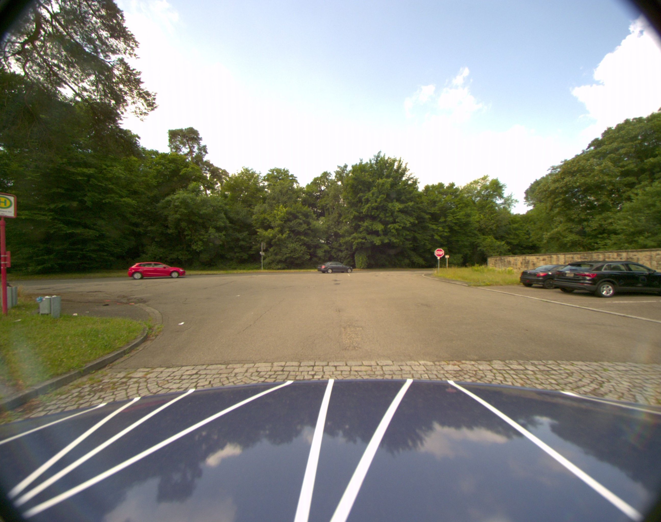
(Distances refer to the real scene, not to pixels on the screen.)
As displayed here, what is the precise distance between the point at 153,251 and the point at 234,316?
31.8 meters

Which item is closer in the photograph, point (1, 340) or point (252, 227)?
point (1, 340)

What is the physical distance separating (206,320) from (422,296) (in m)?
8.76

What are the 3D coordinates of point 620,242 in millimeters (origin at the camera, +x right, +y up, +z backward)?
(27552, 2025, -22122)

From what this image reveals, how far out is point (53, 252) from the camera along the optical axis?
2173cm

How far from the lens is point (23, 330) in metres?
5.46

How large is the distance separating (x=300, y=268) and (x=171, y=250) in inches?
753

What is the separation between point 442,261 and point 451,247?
132 inches

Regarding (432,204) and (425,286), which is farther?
(432,204)

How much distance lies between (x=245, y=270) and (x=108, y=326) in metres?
31.1

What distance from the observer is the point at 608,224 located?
2700cm

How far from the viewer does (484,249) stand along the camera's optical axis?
50.8 meters

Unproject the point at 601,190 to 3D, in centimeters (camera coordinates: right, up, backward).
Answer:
(3344, 904, -2882)

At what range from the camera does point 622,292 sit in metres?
10.1

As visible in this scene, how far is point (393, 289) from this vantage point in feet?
42.4

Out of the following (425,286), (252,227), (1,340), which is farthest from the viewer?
(252,227)

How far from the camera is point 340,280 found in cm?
1772

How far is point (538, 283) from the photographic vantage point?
43.1ft

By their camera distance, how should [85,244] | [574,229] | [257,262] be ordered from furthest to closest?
[257,262] → [574,229] → [85,244]

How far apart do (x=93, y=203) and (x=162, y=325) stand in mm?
28162

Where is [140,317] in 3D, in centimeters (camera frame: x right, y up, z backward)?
(-631, -177, -764)

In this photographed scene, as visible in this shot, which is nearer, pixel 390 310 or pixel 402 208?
pixel 390 310

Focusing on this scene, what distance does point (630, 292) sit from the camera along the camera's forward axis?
9982mm
